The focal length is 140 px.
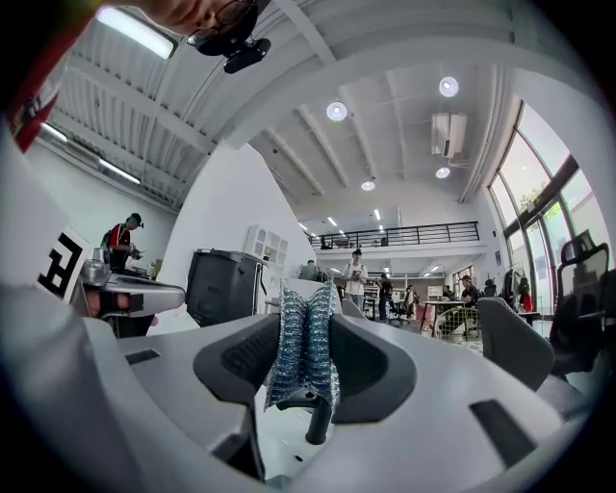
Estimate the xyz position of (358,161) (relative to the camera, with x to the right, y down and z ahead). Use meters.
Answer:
(2.019, -3.349, 5.216)

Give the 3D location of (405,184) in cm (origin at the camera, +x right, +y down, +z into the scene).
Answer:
(395.0, -244.6, 502.1)

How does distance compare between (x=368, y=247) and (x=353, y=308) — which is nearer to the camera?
(x=353, y=308)

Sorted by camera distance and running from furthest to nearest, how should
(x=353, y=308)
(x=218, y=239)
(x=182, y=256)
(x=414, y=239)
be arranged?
(x=414, y=239)
(x=218, y=239)
(x=182, y=256)
(x=353, y=308)

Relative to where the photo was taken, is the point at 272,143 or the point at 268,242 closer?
the point at 268,242

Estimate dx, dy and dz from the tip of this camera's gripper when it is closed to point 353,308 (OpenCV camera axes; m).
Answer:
(0.328, 0.398, 0.850)

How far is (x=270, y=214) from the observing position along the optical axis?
323.0cm

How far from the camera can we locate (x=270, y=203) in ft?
10.66

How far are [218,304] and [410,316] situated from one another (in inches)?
199.02

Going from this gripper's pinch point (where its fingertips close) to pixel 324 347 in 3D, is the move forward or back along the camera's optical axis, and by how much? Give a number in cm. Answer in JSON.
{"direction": "back", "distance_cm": 2.4}

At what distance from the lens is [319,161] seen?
18.180ft

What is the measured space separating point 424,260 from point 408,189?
2.85m

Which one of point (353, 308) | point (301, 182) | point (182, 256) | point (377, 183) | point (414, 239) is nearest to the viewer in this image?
point (353, 308)

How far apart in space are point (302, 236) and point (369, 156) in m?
3.89

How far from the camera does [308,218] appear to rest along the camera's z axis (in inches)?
278.95

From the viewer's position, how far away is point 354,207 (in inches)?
238.32

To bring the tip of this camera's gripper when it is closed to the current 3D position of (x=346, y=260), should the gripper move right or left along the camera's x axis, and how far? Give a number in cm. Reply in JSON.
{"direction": "right", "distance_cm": 154.0}

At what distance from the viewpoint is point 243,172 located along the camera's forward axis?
2564mm

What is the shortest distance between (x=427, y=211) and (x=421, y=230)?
31.57 inches

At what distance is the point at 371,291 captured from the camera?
17.701 feet

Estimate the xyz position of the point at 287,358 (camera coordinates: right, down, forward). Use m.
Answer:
(-0.014, 0.075, 0.081)

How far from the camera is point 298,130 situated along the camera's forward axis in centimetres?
439.6

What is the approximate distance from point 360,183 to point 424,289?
542.2 centimetres

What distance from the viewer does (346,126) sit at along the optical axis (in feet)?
13.29

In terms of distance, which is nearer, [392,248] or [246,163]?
[246,163]

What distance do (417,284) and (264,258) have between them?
6.27 m

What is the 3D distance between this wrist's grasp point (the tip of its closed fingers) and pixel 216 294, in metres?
1.18
